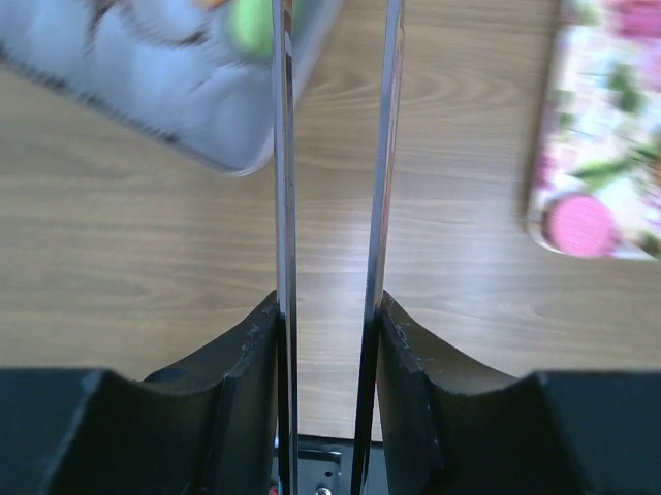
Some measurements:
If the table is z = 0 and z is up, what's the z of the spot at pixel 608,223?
16 millimetres
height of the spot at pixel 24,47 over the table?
30 millimetres
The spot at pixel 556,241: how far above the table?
22 millimetres
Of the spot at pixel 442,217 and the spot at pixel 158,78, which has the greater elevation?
the spot at pixel 158,78
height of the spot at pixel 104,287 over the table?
0 millimetres
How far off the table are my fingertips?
161 millimetres
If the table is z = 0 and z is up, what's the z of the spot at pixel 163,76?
29 millimetres
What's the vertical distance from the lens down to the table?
300 millimetres
